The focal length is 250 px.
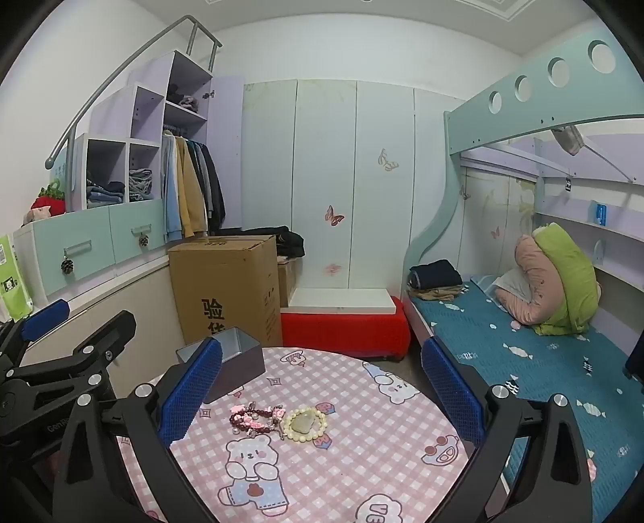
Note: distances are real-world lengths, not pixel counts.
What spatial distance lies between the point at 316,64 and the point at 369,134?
65.8cm

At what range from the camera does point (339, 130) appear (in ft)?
4.671

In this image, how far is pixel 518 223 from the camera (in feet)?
4.873

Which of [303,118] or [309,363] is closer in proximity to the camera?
[309,363]

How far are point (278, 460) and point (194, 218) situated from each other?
1202 mm

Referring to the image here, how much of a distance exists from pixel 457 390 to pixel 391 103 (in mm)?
1761

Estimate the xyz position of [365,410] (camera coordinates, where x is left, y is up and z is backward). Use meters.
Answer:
(-0.067, -0.226, -0.350)

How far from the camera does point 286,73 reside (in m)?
1.309

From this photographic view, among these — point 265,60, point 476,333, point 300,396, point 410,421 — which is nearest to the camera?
point 410,421

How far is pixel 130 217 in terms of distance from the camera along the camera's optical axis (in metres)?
0.812

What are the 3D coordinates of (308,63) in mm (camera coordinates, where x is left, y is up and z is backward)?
(103, 1421, -1281)

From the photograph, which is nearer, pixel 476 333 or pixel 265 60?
pixel 476 333

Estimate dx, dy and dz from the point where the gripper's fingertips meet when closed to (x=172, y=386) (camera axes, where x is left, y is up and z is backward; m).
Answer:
(0.054, -0.004, 0.061)

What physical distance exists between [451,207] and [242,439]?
169.0cm

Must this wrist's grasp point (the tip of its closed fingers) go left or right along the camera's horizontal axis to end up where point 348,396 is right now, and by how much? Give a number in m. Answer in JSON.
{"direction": "right", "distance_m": 0.042}

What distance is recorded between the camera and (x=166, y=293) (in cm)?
97.8

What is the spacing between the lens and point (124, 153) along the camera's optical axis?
724mm

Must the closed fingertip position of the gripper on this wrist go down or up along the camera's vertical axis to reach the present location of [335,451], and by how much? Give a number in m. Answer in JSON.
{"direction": "down", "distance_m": 0.213}

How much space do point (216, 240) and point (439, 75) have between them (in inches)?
73.26

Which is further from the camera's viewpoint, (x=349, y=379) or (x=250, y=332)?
(x=250, y=332)

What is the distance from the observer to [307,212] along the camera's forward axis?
1591 millimetres

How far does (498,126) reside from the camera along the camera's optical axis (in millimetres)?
778

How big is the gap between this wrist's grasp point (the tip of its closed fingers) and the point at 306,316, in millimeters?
1308

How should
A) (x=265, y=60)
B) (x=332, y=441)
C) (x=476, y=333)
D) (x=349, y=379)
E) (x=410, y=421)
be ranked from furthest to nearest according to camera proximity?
(x=265, y=60) > (x=476, y=333) > (x=349, y=379) > (x=410, y=421) > (x=332, y=441)

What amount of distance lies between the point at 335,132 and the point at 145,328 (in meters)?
1.518

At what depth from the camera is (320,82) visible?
4.344ft

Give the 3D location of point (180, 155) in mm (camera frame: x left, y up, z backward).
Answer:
(748, 597, -1052)
